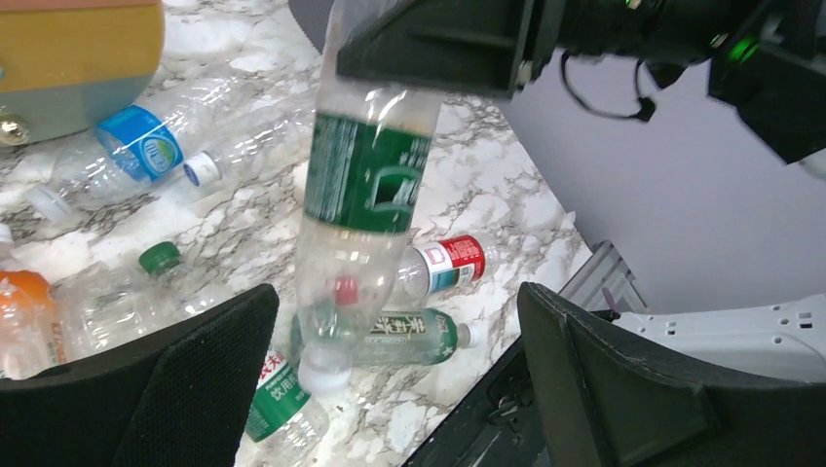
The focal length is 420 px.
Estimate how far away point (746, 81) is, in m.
0.209
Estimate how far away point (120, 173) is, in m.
0.367
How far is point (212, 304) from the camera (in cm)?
41.5
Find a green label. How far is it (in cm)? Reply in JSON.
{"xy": [368, 158], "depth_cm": 21.3}
